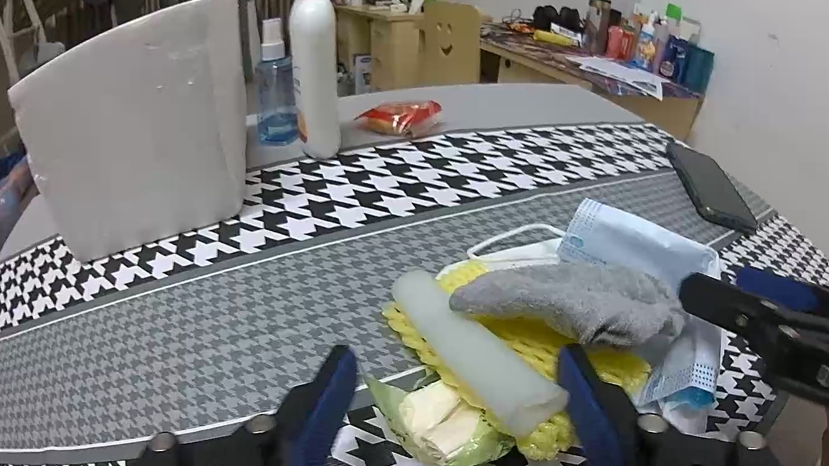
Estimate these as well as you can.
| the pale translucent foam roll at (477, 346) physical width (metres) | 0.02 |
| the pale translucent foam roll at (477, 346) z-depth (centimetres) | 13 |
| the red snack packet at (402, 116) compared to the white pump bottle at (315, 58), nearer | white pump bottle |
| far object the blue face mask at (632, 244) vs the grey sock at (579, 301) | blue face mask |
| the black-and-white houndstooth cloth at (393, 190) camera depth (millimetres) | 274 |
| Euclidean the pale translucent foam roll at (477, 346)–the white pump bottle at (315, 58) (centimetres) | 25 |
